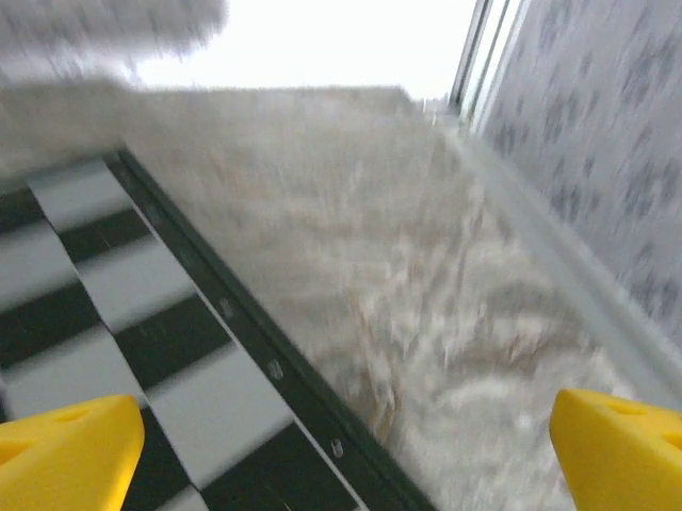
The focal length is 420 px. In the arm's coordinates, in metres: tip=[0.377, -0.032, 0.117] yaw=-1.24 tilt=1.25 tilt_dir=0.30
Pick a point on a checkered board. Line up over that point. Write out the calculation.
Checkered board: pixel (119, 303)
Going straight down, the gripper lands at: (331, 503)
Error right in the image ≈ -0.097 m
Error up in the image ≈ 0.079 m
Image right, in the arm's axes = (cos(yaw), sin(yaw)) = (cos(-1.24), sin(-1.24)) = (0.325, -0.946)
Image up, in the arm's axes = (-sin(yaw), cos(yaw)) = (0.946, 0.325)
Move = error right · image right + error up · image up = -0.097 · (0.325, -0.946) + 0.079 · (0.946, 0.325) = (0.043, 0.117) m
Target = tip + move = (0.377, -0.032) + (0.043, 0.117) = (0.420, 0.085) m
Length of the move = √(0.043² + 0.117²) = 0.125 m
Lined up to begin with (within 0.02 m)? 0.125 ≥ 0.02, so no
